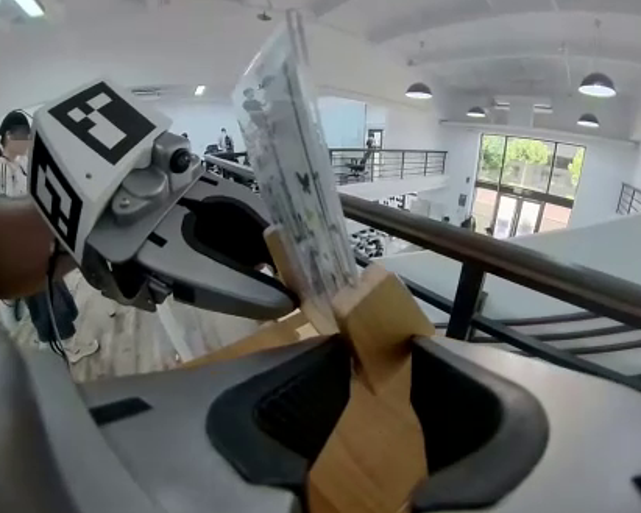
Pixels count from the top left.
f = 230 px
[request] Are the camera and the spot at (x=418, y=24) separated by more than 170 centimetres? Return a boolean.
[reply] True
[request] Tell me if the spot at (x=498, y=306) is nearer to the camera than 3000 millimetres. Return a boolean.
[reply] True
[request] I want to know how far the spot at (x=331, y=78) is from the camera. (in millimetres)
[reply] 4049
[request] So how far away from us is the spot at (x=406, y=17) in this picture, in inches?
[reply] 109
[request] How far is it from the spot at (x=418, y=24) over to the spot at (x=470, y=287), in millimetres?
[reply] 4987
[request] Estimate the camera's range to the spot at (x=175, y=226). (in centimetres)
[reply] 14
